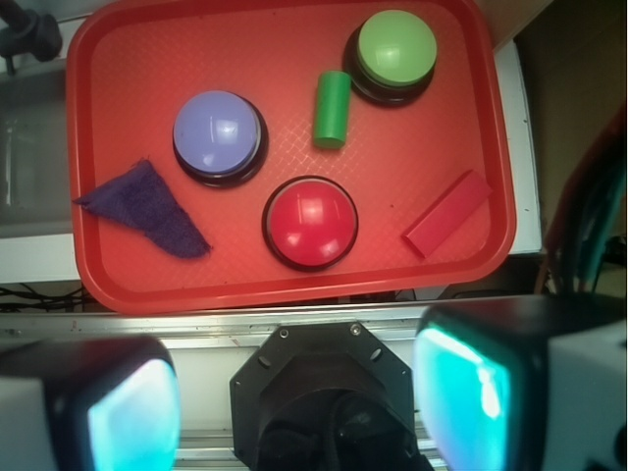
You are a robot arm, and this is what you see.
Operator: which one closer to camera, point (x=455, y=97) or point (x=244, y=453)?
1) point (x=244, y=453)
2) point (x=455, y=97)
Robot: 1
Operator: What's the z-distance of point (x=510, y=20) from the camera?
1) 287 millimetres
2) 689 millimetres
3) 445 millimetres
4) 185 millimetres
Robot: 1
Operator: is point (x=123, y=135) closer than 500 millimetres to the camera
1) Yes
2) No
Robot: 1
Operator: Give me the depth of point (x=240, y=179).
1) 290 millimetres
2) 149 millimetres
Robot: 1
Operator: How far is it from point (x=107, y=69) over to point (x=123, y=135)?
1) 165 millimetres
2) 72 millimetres
3) 109 millimetres
4) 249 millimetres
Robot: 2
Operator: Tell me the distance from the viewpoint to point (x=94, y=194).
1) 278 millimetres
2) 602 millimetres
3) 409 millimetres
Robot: 1
